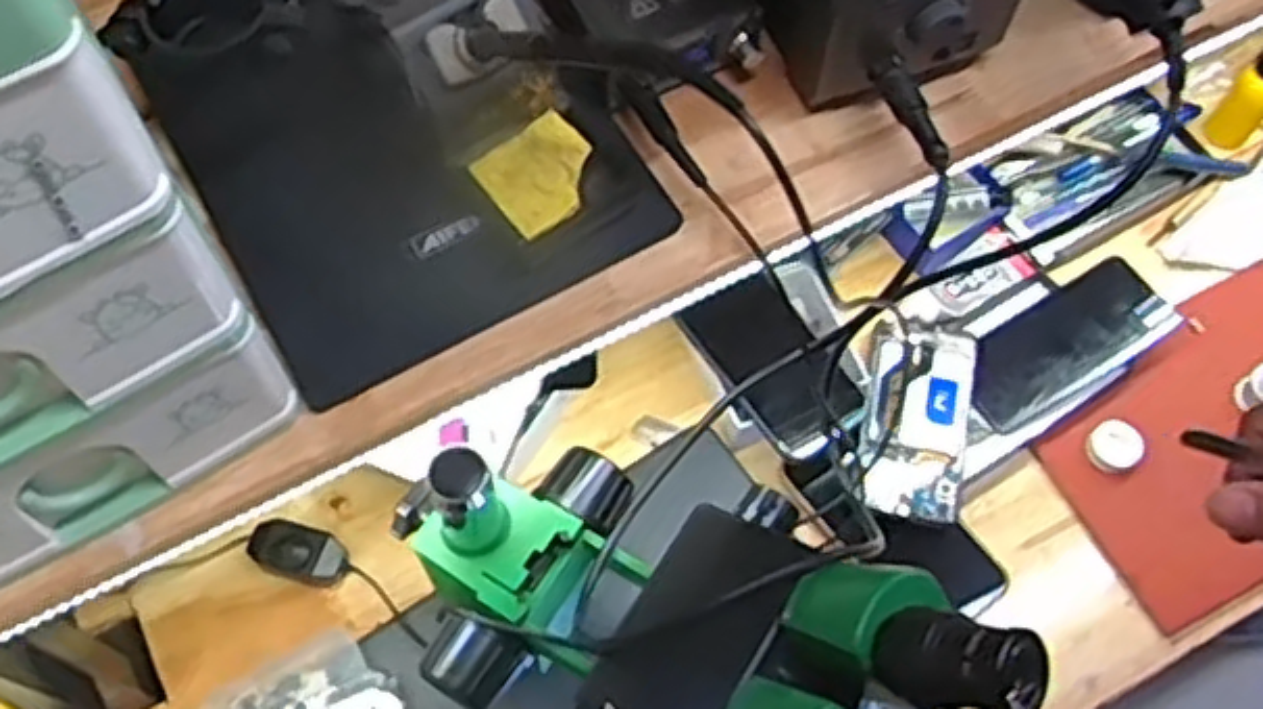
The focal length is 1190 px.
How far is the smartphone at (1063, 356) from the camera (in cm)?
87.1
